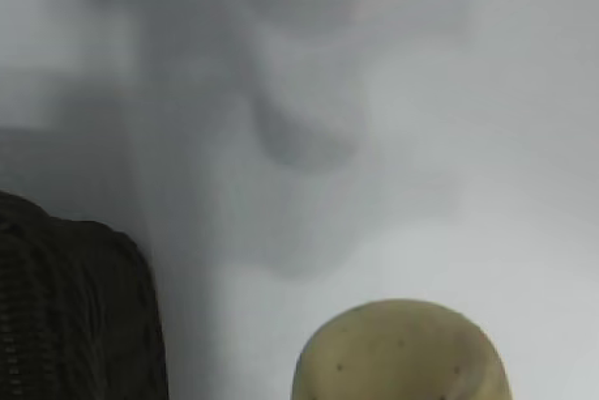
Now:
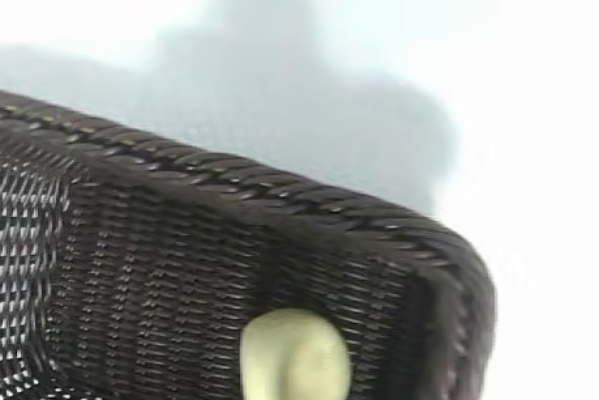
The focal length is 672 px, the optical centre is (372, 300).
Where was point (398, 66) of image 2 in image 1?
out of view
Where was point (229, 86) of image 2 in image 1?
out of view
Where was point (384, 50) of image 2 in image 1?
out of view
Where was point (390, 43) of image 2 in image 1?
out of view
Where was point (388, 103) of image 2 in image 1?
out of view
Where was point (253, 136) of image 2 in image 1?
out of view
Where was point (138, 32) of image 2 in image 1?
out of view
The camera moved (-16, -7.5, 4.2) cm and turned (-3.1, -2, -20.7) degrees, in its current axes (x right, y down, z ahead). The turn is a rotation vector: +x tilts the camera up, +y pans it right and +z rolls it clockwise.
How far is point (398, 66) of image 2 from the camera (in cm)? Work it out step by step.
Match in image 1: out of view, so can't triangulate
Depth by eye ~ 27.8 cm
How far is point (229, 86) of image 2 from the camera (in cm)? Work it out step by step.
Match in image 1: out of view, so can't triangulate
Depth by eye ~ 29.6 cm
